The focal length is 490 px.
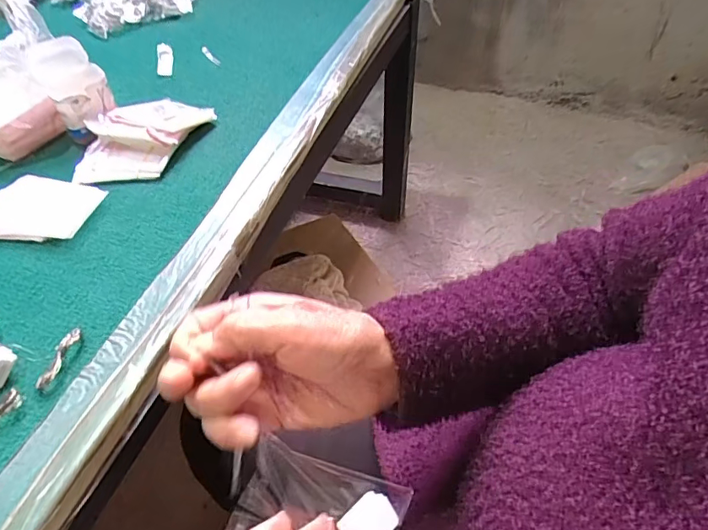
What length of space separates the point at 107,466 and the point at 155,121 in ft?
1.236

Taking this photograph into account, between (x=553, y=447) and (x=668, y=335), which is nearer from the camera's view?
(x=668, y=335)

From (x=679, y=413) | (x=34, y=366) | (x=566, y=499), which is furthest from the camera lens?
(x=34, y=366)

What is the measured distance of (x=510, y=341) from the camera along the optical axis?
290mm

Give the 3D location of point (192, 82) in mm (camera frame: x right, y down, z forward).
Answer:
(-228, -257, 688)

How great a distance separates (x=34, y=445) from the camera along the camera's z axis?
12.91 inches

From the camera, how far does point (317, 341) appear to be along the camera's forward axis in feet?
0.805

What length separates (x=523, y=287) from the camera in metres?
0.310

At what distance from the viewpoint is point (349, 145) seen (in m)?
1.484

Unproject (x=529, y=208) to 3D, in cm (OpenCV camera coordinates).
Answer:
(47.3, -15.3, 136.4)

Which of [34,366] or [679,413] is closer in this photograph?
[679,413]

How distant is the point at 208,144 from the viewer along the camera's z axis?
0.570 m

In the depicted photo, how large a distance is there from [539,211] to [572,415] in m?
1.202

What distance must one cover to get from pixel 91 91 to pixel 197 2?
395 millimetres

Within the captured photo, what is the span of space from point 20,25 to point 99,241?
1.136ft

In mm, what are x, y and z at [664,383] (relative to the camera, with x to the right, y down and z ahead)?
(116, 45, 190)

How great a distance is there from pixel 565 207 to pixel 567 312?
3.790 ft

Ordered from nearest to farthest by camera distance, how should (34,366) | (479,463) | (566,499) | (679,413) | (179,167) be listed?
1. (679,413)
2. (566,499)
3. (479,463)
4. (34,366)
5. (179,167)

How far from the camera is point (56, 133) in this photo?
0.568 metres

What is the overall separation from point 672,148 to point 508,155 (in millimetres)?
443

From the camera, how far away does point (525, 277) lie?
1.042 feet

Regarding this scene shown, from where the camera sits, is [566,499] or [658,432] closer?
[658,432]

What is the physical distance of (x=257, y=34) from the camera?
2.656 feet
